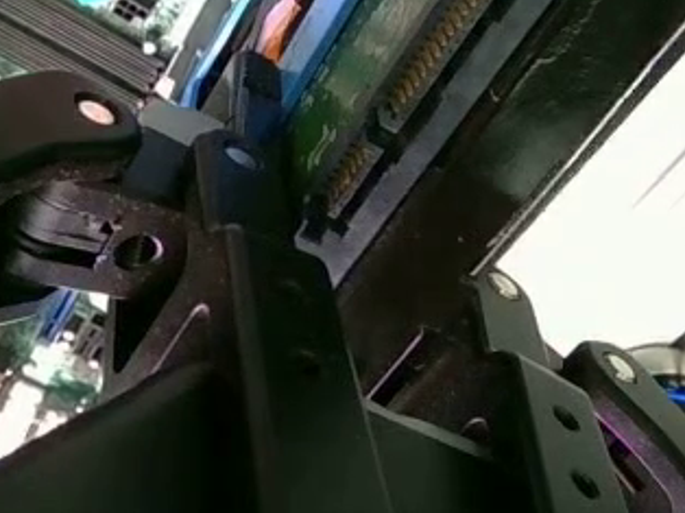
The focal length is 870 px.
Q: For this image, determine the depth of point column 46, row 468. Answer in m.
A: Maybe 0.067 meters.
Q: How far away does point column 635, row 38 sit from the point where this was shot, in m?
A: It's roughly 0.108 meters from the lens.
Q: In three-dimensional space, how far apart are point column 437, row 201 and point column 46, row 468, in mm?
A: It's about 71 millimeters.
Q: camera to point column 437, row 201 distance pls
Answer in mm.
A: Approximately 123 millimeters.
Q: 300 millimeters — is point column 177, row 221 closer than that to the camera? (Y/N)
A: Y
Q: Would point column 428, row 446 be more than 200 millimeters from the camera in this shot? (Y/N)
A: N
